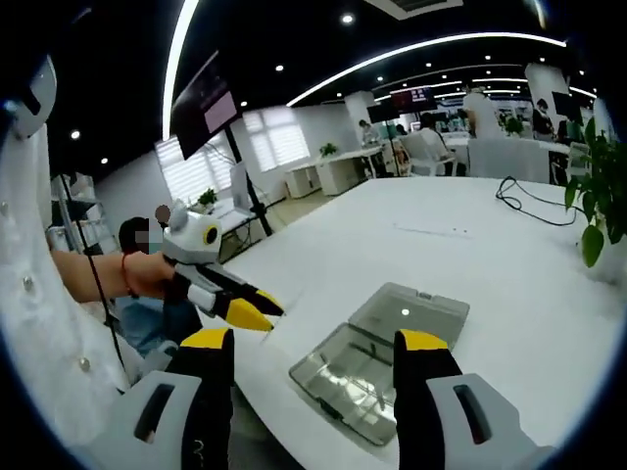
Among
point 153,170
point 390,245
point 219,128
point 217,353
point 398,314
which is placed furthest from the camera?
point 153,170

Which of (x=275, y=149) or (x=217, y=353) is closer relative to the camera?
(x=217, y=353)

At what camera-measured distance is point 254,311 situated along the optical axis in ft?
0.633

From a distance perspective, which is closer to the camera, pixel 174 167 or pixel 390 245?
pixel 390 245

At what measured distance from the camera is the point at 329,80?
12.923 ft

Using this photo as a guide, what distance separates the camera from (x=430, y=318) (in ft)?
0.847

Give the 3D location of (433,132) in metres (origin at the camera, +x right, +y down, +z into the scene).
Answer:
(1.182, -1.061, 1.604)

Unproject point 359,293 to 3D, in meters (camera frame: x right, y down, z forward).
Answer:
(0.091, 0.108, 0.402)

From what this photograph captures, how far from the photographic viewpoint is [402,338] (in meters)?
0.123

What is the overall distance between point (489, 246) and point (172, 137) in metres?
5.747

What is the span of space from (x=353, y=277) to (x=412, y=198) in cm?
51.0

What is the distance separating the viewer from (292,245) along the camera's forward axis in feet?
2.387

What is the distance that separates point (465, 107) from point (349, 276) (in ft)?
7.520

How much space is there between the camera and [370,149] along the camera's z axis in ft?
12.629

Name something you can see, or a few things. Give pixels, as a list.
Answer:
- red band (124, 276)

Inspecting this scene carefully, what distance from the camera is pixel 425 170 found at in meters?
1.839

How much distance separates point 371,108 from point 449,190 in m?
3.364

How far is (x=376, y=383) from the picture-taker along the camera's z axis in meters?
0.220
